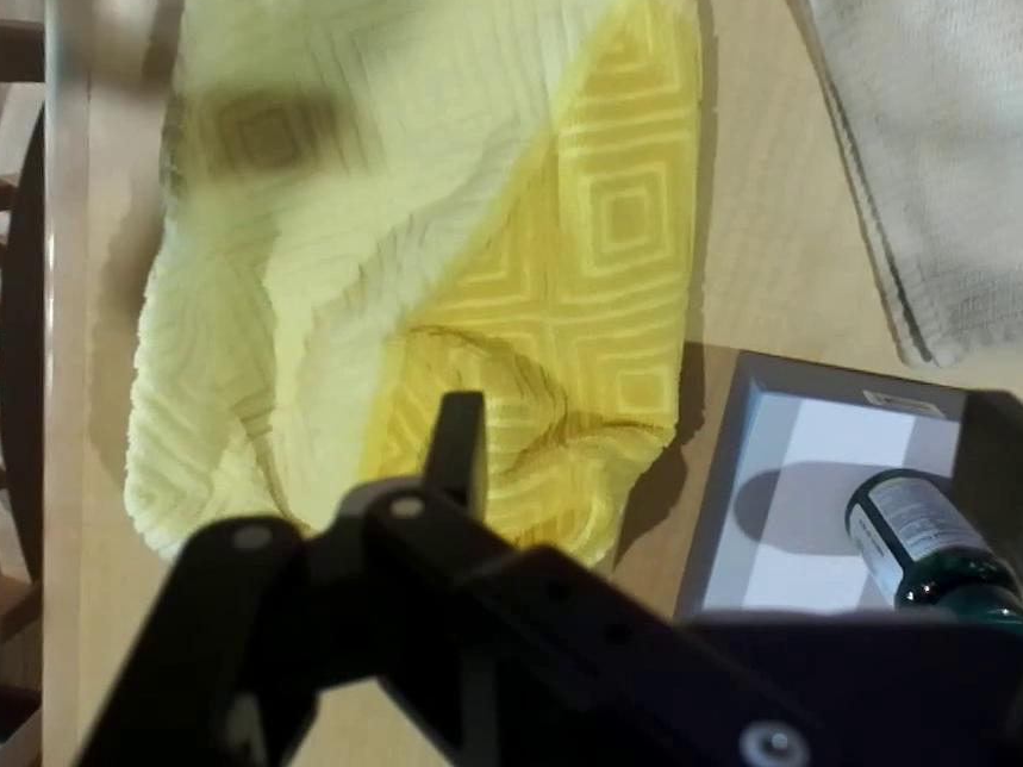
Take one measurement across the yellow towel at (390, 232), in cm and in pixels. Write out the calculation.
Actual size ≈ 22.3 cm
Opposite edges: (165, 221), (690, 247)
Size in the image = √((690 − 165)² + (247 − 221)²) = 526 px
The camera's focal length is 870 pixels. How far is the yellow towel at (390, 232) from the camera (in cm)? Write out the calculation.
Distance from the camera = focal length × actual size ÷ size in the image = 870 × 22.3 ÷ 526 = 36.9 cm
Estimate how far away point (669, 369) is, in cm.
39.5
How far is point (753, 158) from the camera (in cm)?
39.1
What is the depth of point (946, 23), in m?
0.363
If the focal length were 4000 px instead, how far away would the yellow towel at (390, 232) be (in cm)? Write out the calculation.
Distance from the camera = focal length × actual size ÷ size in the image = 4000 × 22.3 ÷ 526 = 169.6 cm
